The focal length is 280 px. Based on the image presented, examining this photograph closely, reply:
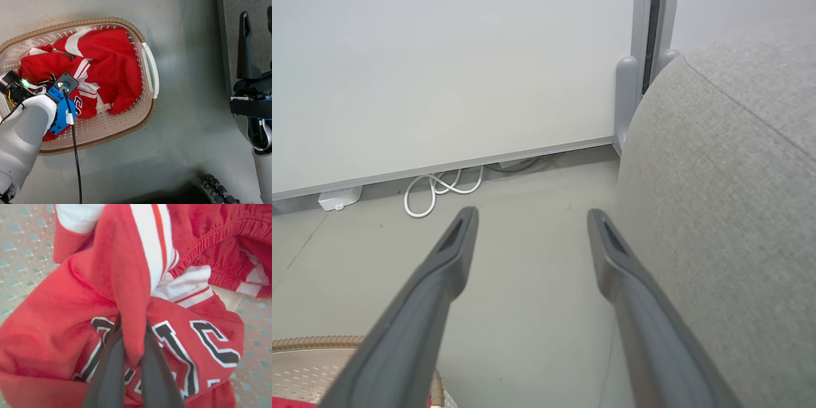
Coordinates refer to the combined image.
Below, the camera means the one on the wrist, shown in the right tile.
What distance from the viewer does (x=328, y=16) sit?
1.349ft

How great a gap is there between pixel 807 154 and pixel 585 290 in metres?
0.368

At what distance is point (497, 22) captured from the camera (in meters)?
0.445

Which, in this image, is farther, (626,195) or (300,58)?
(300,58)

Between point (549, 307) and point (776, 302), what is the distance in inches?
13.91

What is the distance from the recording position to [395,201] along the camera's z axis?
67.0 centimetres

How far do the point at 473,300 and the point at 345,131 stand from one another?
0.431 meters

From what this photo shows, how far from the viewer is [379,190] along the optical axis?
2.344 feet

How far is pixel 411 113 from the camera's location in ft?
1.748

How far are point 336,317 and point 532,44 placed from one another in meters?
0.584

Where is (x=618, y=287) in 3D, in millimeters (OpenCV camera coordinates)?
(20, 23, 78)

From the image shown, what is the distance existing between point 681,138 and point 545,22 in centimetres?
37.7

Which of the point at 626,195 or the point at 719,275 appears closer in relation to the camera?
the point at 719,275

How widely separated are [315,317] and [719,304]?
607mm

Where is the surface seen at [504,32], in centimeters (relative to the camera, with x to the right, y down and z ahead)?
(-6.7, -28.9, 45.6)

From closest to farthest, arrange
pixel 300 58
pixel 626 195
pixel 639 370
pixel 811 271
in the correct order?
pixel 639 370 < pixel 811 271 < pixel 626 195 < pixel 300 58

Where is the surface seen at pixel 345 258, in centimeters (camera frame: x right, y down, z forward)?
(-41.7, 11.3, 55.8)

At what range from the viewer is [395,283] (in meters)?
0.498

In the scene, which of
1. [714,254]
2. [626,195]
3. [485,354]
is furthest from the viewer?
[485,354]

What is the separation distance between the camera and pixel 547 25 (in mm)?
456

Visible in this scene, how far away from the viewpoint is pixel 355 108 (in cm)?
51.4

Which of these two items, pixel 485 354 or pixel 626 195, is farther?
pixel 485 354

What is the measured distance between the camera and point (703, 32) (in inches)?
19.15
